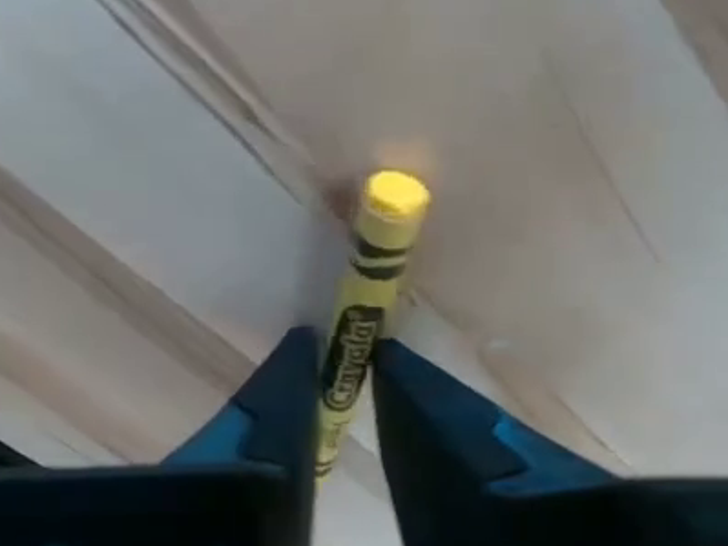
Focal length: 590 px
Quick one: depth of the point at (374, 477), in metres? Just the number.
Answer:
0.117
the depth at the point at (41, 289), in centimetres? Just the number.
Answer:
9.0
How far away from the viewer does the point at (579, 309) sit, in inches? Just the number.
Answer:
3.2
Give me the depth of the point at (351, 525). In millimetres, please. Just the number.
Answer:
128
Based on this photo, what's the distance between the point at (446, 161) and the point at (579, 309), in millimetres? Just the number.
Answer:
28
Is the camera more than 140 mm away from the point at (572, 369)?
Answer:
no
